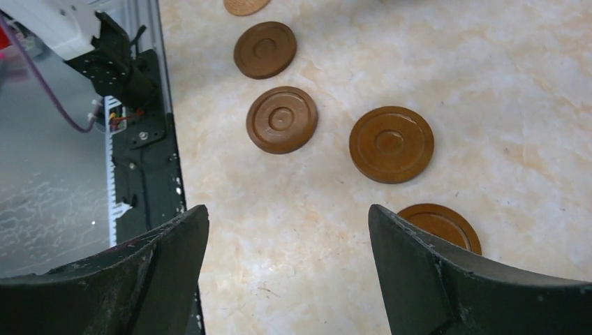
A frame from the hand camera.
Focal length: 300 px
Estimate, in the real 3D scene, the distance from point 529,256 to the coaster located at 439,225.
9.9 centimetres

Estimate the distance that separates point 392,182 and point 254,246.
20.3 centimetres

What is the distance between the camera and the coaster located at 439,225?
35.7 centimetres

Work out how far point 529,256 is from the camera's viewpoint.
33.5 centimetres

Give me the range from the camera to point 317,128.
44.6 centimetres

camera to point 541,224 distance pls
34.2 centimetres

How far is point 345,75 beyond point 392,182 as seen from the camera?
7.5 centimetres

